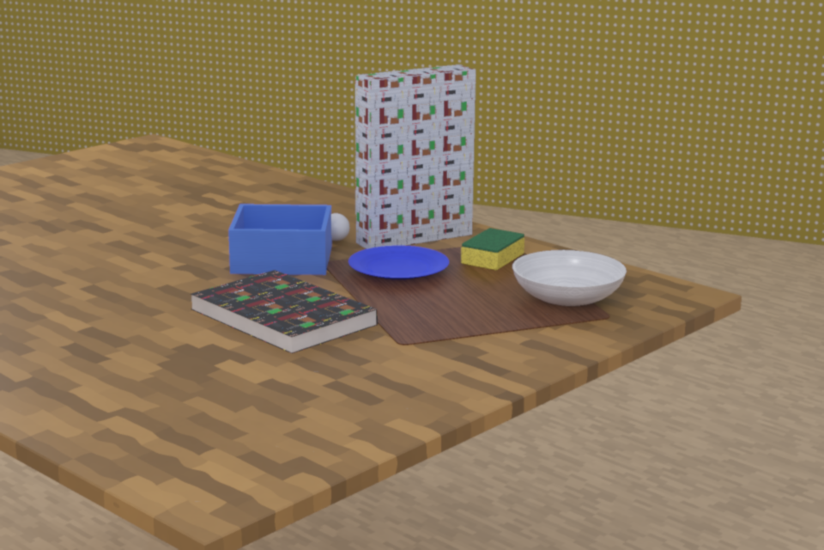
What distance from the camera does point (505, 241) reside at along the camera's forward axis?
2562mm

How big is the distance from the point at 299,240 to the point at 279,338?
33.1 cm

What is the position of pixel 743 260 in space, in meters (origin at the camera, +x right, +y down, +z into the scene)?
(1.152, -0.049, 5.176)

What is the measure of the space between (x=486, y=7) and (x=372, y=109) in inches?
121.62

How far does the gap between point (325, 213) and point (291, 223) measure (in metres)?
0.08

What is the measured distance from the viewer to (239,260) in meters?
2.51

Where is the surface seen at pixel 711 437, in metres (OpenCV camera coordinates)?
(0.771, 0.418, 3.830)

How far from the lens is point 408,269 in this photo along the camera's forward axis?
252.2cm

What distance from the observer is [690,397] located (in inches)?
160.22

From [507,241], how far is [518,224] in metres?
3.00

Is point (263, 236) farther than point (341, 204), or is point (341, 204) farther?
point (341, 204)

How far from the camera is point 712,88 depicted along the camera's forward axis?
531.9 centimetres

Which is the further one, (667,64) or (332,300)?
(667,64)

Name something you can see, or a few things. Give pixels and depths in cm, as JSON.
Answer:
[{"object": "bowl", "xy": [568, 274], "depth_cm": 246.7}, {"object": "sponge", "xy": [493, 248], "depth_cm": 252.6}]

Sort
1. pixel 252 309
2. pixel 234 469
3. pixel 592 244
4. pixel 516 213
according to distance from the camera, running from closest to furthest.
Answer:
pixel 234 469, pixel 252 309, pixel 592 244, pixel 516 213

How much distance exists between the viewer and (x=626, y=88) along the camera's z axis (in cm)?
543.5

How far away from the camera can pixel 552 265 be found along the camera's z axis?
247.2 centimetres

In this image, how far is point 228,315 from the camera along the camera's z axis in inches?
89.79
